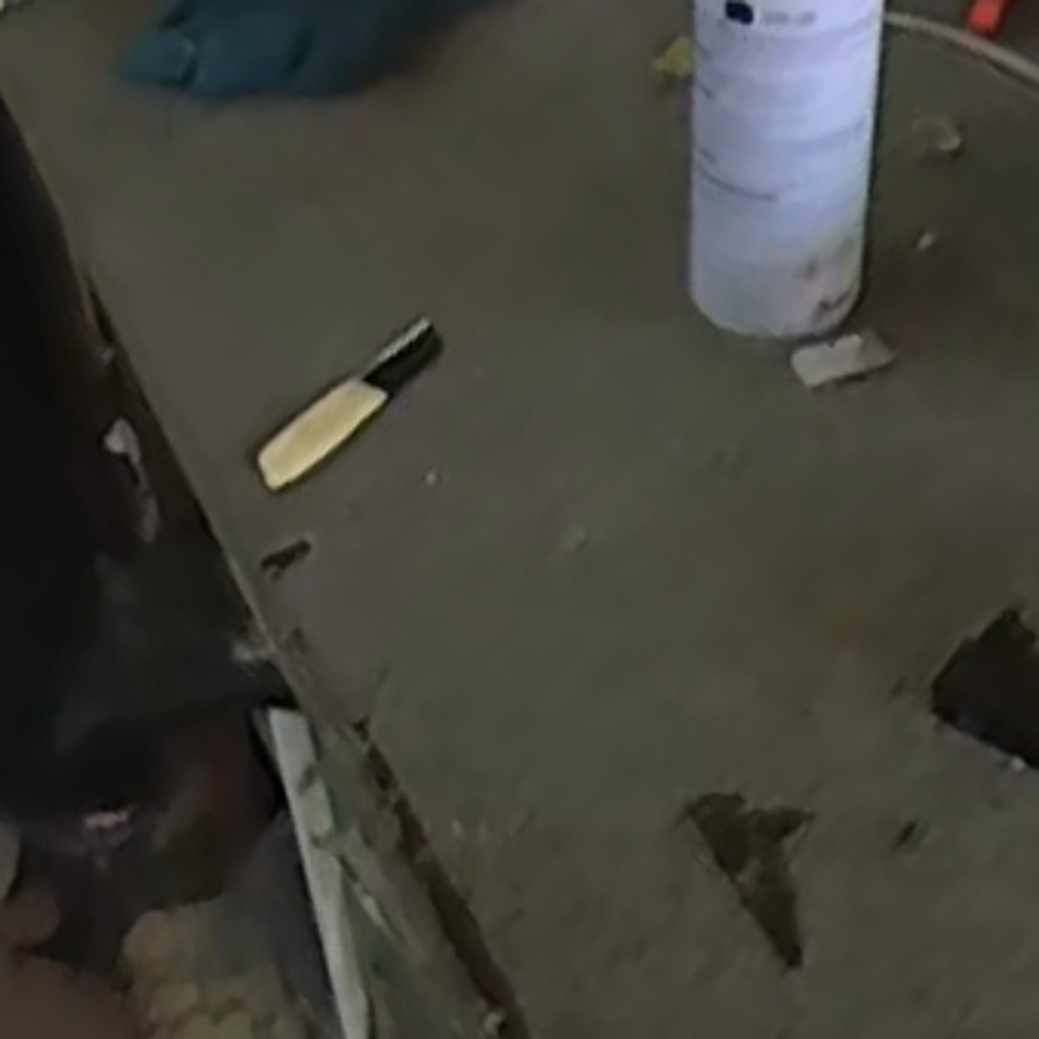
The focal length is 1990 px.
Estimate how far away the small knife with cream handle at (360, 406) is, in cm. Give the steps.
Opposite edges: (262, 482), (438, 330)
Actual size: about 9.1 cm
Size in pixels = sqrt((438 - 262)^2 + (482 - 330)^2) = 233 px
Depth = focal length * actual size / size in pixels = 1990 * 9.1 / 233 = 77.7 cm
